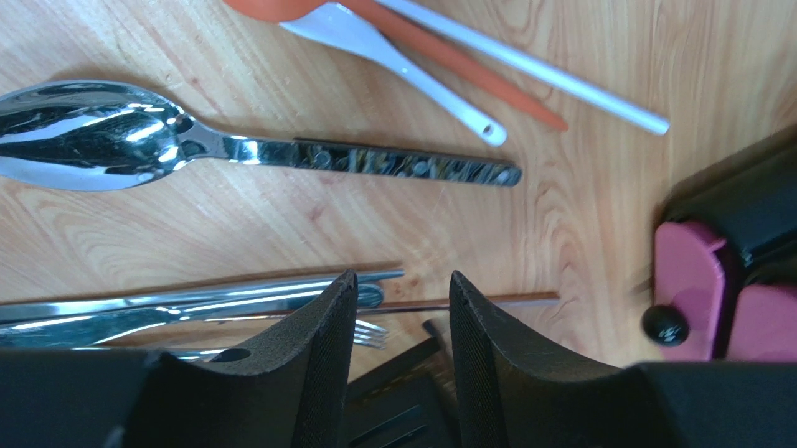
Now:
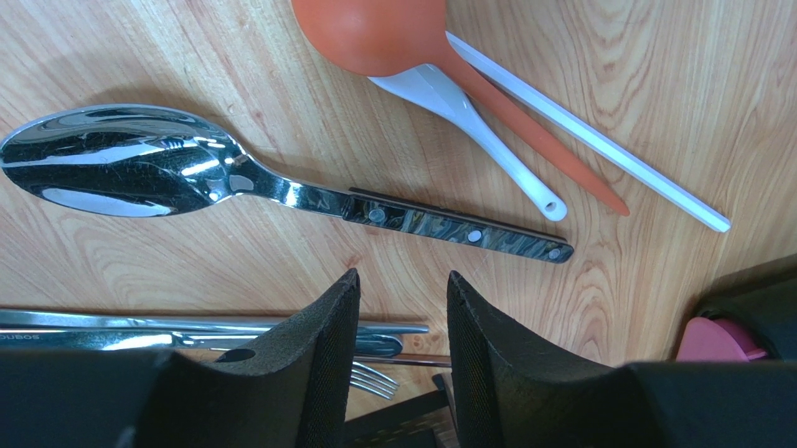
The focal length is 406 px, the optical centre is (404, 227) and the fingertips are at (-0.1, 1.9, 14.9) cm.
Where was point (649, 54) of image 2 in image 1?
out of view
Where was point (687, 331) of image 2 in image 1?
[658, 242]
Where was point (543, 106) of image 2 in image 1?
[455, 30]
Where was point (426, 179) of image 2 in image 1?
[365, 121]
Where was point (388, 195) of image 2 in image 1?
[331, 141]
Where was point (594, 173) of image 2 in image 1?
[523, 92]
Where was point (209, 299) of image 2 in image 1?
[191, 271]
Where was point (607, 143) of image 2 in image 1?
[527, 60]
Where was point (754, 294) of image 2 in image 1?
[711, 191]
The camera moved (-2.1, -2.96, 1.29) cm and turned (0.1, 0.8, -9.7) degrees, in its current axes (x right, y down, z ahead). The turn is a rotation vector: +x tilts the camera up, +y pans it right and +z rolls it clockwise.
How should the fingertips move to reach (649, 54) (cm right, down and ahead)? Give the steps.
Match in image 1: out of view, so can't triangulate
Depth by eye ≈ 15.0 cm
Right of the camera ≈ 9.2 cm
Down from the camera ≈ -6.5 cm
Offset = (right, down, depth) - fingertips = (9.2, -6.5, 15.0) - (-0.1, 1.9, 14.9) = (9.3, -8.4, 0.1) cm
Between the fingers? no
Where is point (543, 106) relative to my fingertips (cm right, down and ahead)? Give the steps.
Match in image 1: (455, 30)
Lens distortion: small
Without the rotation = (455, 30) rotated by (-0.1, -0.8, 9.7) degrees = (482, 42)
Parallax in y = 42 - 106 = -64 px
Pixels from centre = 42 - 227 = -185 px
Depth = (focal length · move down - pixels from centre · move ahead) / parallax = (406 · (-2.96) - (-185) · 1.29) / (-64) = (-1201.76 - (-238.65)) / (-64) = -963.11 / (-64) = 15.0 cm
Right of the camera = (x - centre x) · depth / focal length = (543 - 404) · 15.0 / 406 = 5.1 cm
Down from the camera = (y - centre y) · depth / focal length = (106 - 227) · 15.0 / 406 = -4.5 cm
Offset = (right, down, depth) - fingertips = (5.1, -4.5, 15.0) - (-0.1, 1.9, 14.9) = (5.2, -6.4, 0.1) cm
Between the fingers? no
